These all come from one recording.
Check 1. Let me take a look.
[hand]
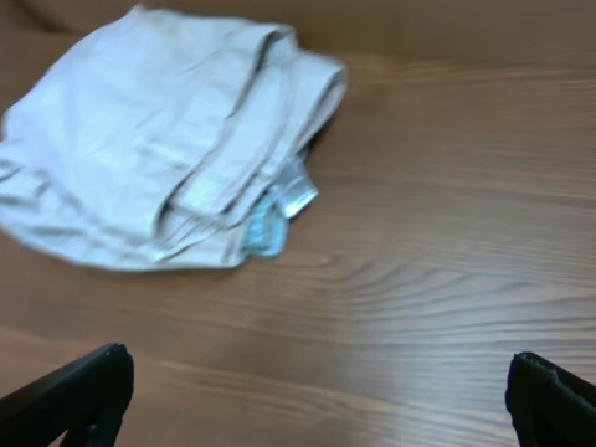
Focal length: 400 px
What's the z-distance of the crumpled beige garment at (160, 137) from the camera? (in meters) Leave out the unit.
0.354
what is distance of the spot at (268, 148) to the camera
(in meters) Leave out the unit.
0.345
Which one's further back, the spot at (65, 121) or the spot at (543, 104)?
spot at (543, 104)
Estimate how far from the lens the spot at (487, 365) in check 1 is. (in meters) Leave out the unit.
0.341
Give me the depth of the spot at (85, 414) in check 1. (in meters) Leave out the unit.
0.081
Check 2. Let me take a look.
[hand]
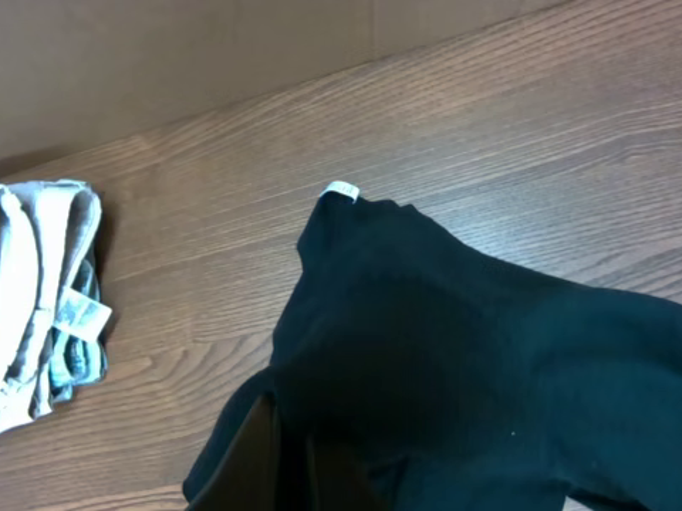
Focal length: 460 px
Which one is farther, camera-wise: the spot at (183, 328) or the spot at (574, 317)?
spot at (183, 328)
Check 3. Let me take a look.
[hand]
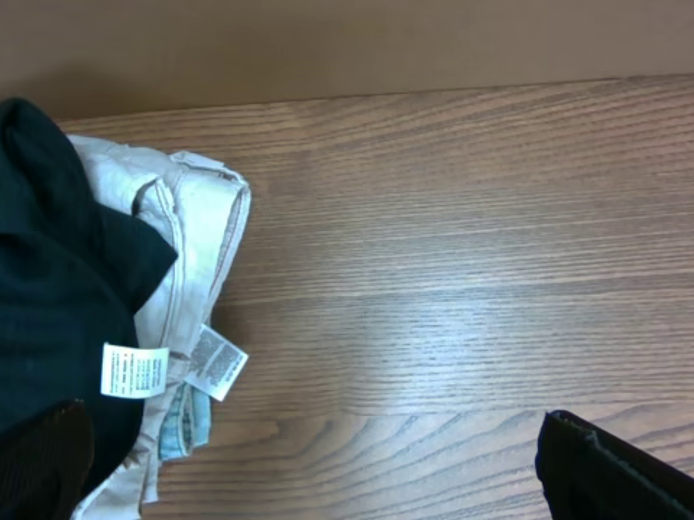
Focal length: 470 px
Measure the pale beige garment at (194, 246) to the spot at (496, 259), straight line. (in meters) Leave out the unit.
0.223
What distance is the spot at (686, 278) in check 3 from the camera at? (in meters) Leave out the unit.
0.365
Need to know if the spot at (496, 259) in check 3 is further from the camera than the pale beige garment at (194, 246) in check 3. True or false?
true
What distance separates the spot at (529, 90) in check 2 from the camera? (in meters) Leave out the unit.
0.463
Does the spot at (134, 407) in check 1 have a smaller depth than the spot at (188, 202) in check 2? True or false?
true
